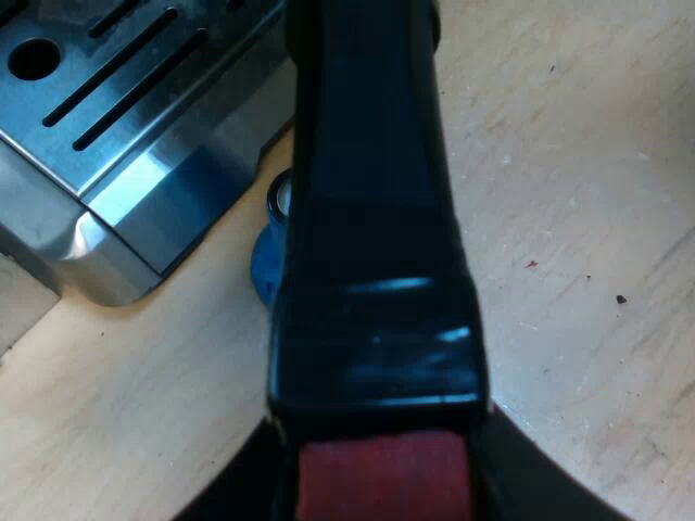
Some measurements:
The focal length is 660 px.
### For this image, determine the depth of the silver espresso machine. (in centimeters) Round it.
24 centimetres

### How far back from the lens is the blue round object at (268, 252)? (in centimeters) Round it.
26 centimetres

